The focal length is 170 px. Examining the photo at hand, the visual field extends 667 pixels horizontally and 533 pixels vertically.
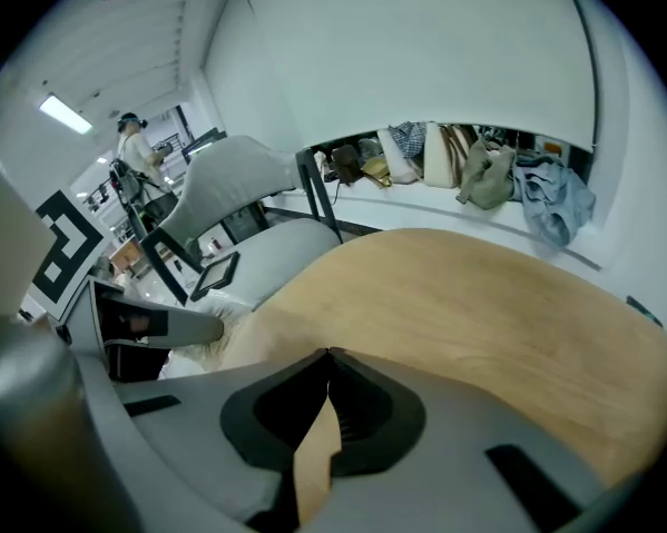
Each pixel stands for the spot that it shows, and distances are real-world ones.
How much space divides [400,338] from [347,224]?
106.5 centimetres

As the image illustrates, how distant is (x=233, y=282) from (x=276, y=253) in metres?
0.121

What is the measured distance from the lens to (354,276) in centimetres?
25.9

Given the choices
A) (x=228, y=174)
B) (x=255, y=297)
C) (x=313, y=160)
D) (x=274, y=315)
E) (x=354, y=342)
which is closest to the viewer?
(x=354, y=342)

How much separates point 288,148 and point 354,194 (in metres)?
0.979

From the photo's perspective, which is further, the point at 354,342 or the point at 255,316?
the point at 255,316

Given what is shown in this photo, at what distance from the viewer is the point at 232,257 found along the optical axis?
0.432 meters

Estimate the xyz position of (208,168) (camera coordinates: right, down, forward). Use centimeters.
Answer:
(-44.9, -35.5, 47.2)

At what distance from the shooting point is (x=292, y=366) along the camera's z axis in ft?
0.258

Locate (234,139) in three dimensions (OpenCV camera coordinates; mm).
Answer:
(-361, -466, 474)

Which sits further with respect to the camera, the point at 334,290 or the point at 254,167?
the point at 254,167

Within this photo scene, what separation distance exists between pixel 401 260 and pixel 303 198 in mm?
1295

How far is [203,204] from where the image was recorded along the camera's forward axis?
49.5 cm

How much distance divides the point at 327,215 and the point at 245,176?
0.383 metres

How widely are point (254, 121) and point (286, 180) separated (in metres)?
1.743

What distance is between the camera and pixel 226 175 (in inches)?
20.08

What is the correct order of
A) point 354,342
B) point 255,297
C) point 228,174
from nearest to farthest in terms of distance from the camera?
point 354,342
point 255,297
point 228,174

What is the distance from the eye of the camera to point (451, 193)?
1.830ft

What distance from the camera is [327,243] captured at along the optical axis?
1.225ft

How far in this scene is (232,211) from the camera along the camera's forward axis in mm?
574

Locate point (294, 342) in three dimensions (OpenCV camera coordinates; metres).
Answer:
(-0.049, 0.096, 0.200)

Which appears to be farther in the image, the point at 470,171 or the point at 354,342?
the point at 470,171

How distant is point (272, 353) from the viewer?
19.4 centimetres
